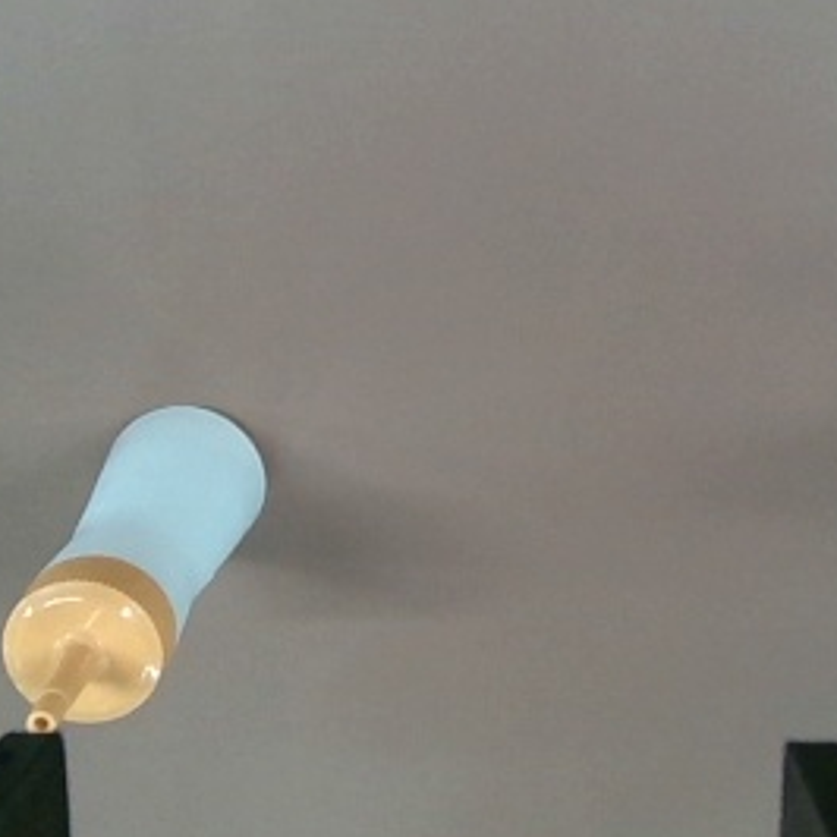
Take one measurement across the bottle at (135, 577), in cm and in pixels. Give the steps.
True size ≈ 4.9 cm
Endpoints: (71, 539), (189, 610)
Apparent size = √((189 − 71)² + (610 − 539)²) = 138 px
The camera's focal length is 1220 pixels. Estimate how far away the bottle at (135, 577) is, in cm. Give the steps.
Depth = focal length × true size / apparent size = 1220 × 4.9 / 138 = 43.3 cm
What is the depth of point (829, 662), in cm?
57.2
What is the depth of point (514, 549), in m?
0.557
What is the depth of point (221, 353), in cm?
53.4
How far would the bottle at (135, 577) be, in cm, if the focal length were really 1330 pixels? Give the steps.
Depth = focal length × true size / apparent size = 1330 × 4.9 / 138 = 47.2 cm
